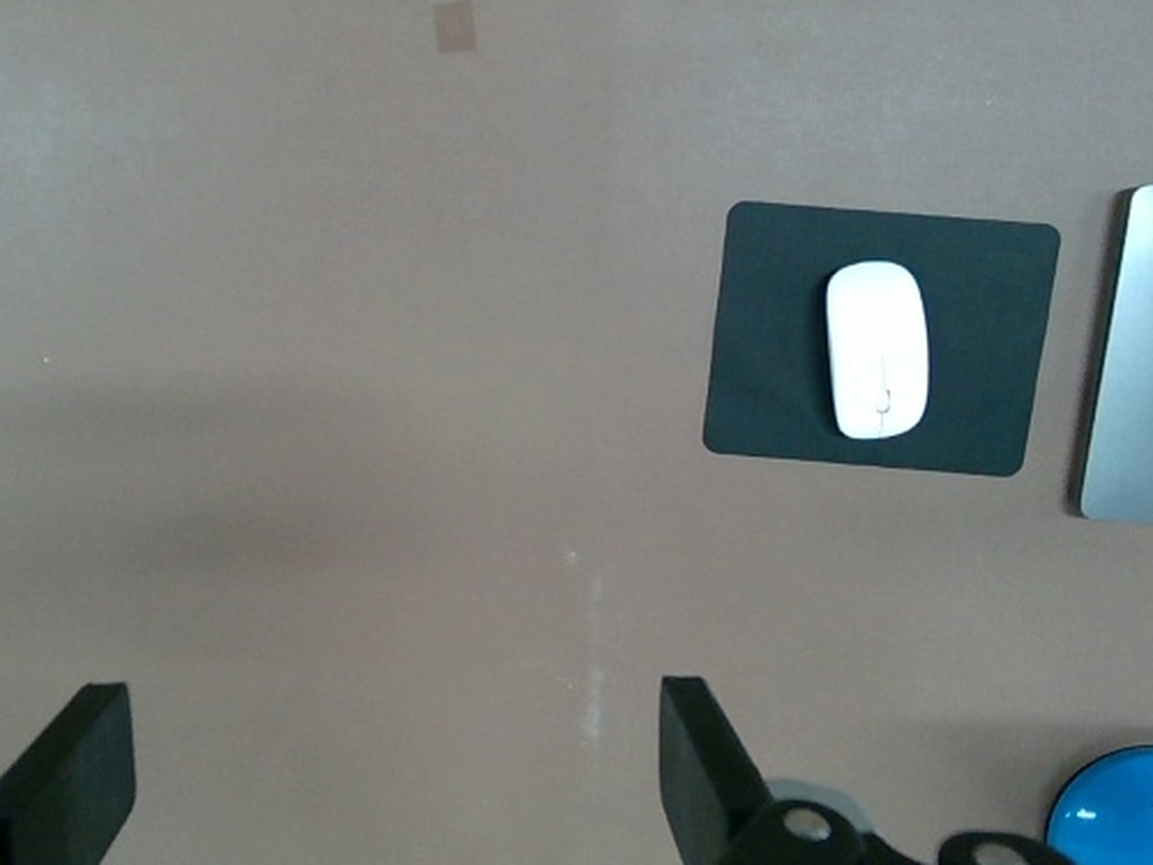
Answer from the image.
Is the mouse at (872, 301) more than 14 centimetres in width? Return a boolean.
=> False
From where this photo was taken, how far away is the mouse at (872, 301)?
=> 54.5 centimetres
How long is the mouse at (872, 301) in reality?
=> 11.1 centimetres
